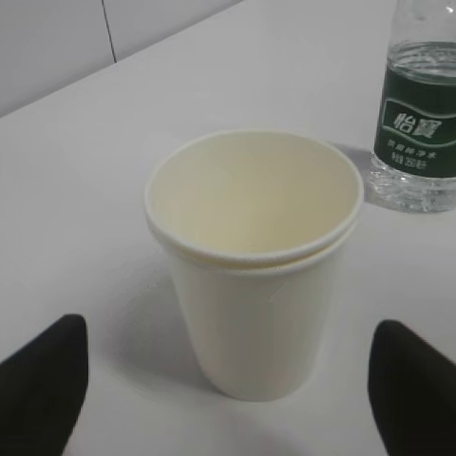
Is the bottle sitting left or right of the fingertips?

right

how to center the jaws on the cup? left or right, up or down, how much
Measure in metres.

right: 0.006; up: 0.014

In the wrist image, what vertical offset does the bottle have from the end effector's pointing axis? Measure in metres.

up: 0.035

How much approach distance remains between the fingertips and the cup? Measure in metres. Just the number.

0.014

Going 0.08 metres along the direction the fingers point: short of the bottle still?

yes

